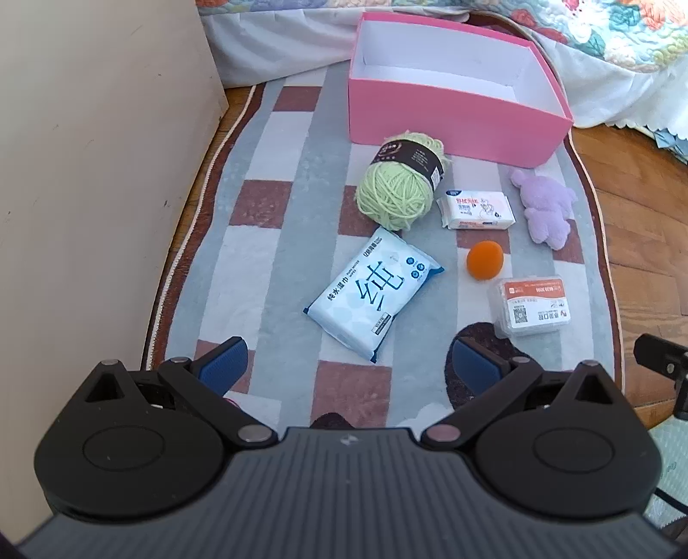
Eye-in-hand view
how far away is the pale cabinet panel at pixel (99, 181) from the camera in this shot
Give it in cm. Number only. 21.2
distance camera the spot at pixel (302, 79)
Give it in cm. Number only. 47.2
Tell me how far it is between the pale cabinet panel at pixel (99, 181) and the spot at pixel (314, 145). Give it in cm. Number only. 27.5
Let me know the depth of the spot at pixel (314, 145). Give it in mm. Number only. 408
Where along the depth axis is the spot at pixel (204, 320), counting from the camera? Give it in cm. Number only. 31.3
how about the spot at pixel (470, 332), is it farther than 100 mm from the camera yes
